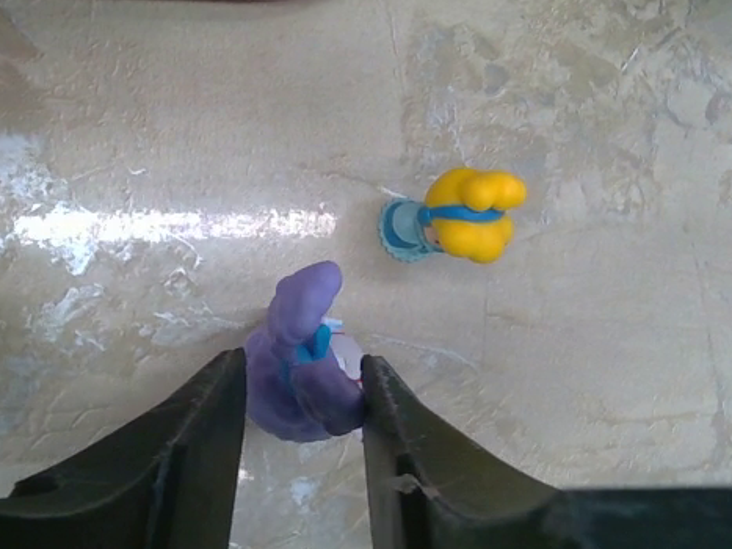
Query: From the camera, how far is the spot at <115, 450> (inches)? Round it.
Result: 3 inches
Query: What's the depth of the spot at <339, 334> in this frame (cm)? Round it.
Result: 16 centimetres
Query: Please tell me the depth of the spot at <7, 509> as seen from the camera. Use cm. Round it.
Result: 6 centimetres
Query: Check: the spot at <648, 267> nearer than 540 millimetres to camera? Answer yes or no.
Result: yes
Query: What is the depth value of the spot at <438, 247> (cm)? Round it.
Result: 21 centimetres
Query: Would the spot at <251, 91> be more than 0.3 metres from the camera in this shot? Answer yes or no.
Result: no
